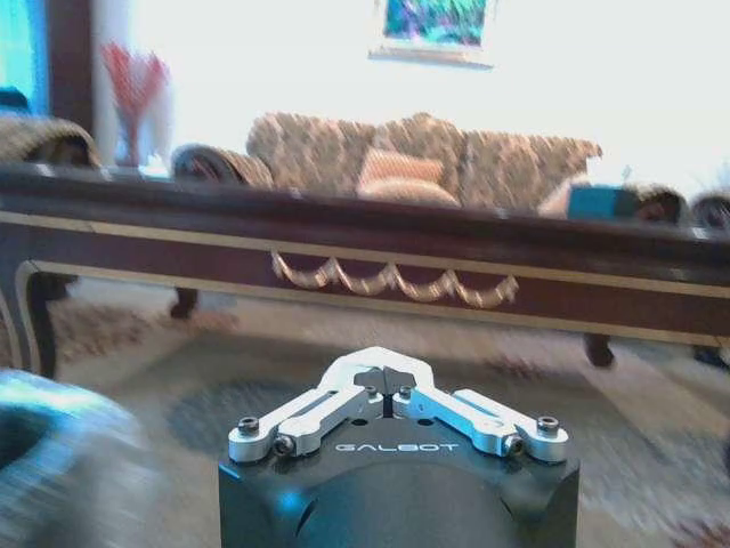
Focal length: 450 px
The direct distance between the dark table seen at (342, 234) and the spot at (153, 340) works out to 0.903 metres.
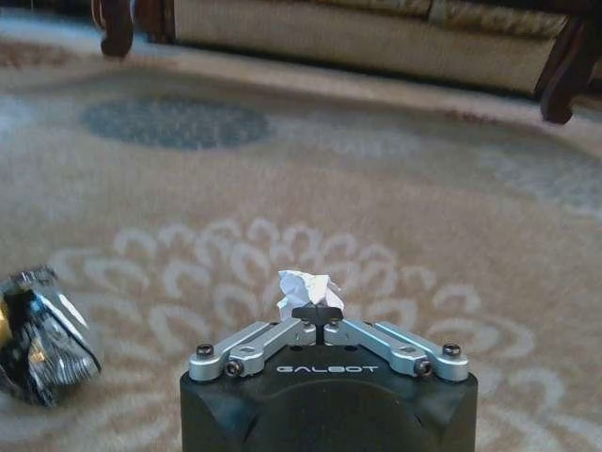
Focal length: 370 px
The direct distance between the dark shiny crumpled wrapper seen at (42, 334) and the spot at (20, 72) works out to 1.010 metres.
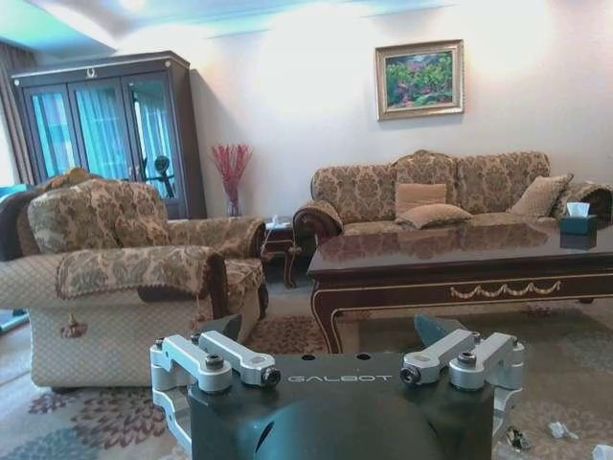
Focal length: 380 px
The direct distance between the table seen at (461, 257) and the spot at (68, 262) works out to 1.658 metres.
